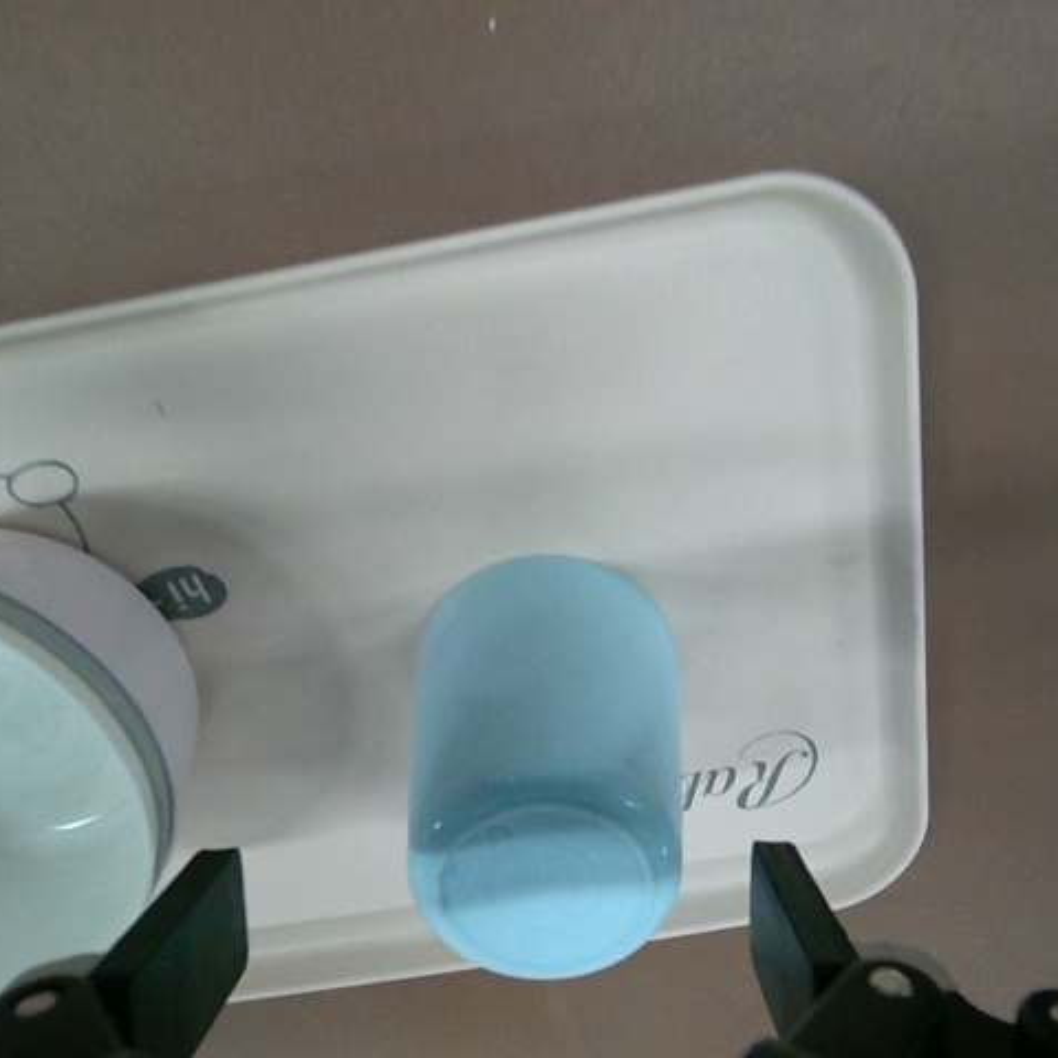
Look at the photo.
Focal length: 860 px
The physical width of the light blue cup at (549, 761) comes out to 6 centimetres.
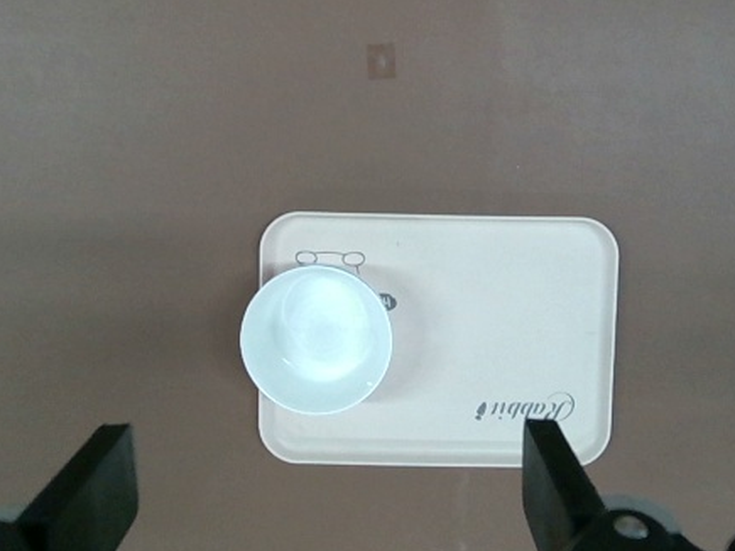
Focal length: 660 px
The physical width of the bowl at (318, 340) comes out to 12 centimetres.
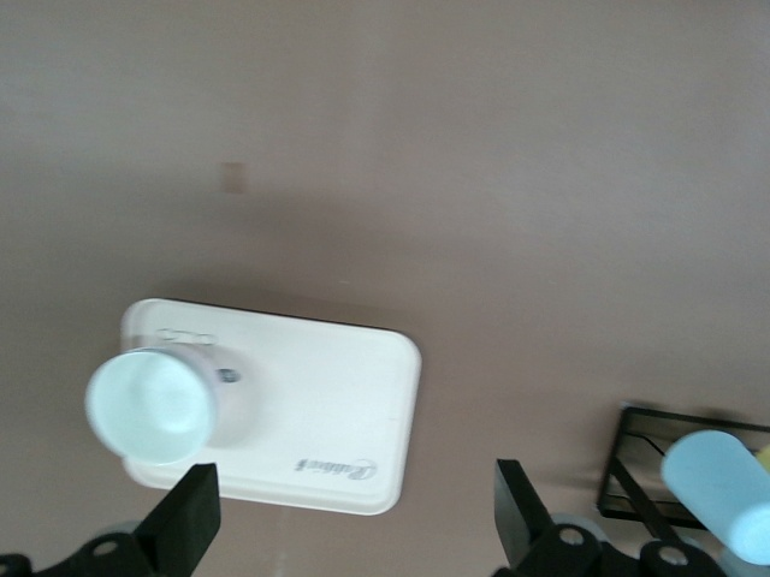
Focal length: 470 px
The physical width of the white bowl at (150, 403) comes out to 12 centimetres.
